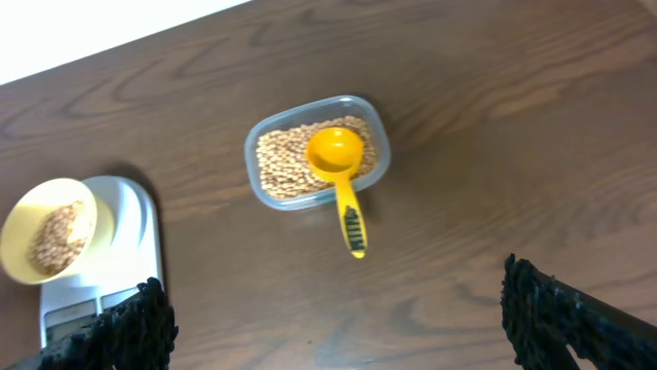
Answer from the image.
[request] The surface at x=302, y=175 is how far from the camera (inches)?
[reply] 15.8in
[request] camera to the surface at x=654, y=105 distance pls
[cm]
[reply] 42.6cm
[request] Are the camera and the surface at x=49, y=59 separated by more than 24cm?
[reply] yes
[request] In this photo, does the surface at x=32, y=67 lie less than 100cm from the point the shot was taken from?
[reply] yes
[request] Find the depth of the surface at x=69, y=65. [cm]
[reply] 57.5cm
